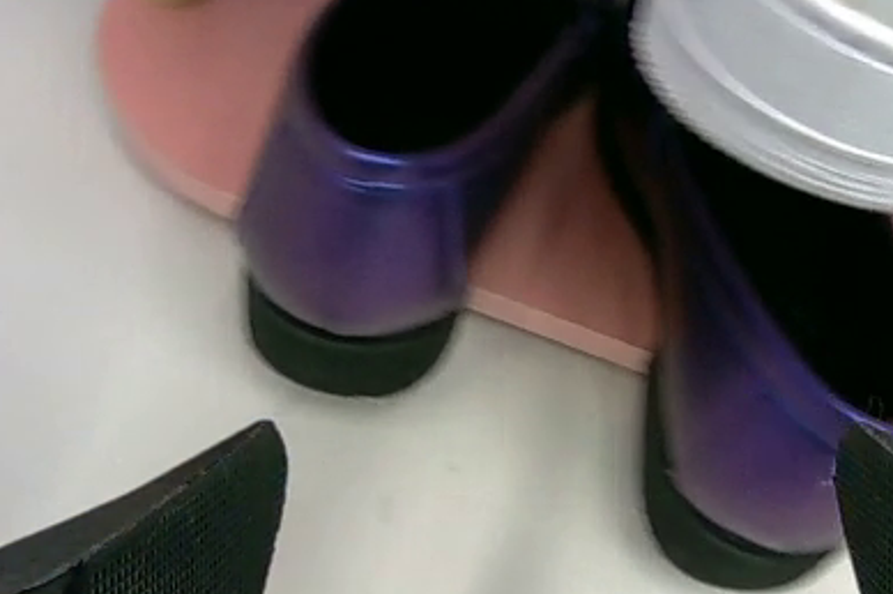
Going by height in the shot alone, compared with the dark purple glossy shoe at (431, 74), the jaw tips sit lower.
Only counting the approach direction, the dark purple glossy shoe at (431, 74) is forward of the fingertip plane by 0.160 meters.
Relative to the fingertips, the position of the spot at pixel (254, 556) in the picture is lower.
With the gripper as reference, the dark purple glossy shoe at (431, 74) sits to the left.
